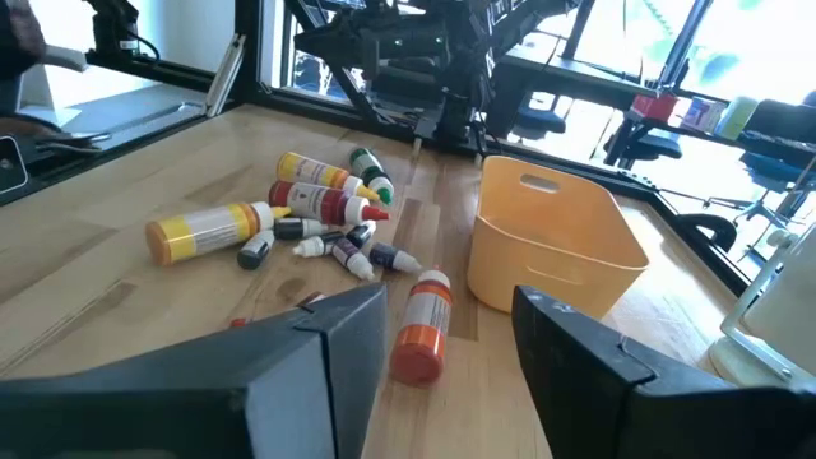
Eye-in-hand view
> Move the jaws to point at the orange-capped red bottle at [417, 355]: how far each way (centimeters)? Return JSON. Count right and down as positive.
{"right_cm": -0.9, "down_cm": 10.7}
> Measured only along the gripper's pointing direction, how far away from the fingertips is the orange-capped red bottle at [417, 355] (centimeters)? Return JSON.
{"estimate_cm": 11.8}
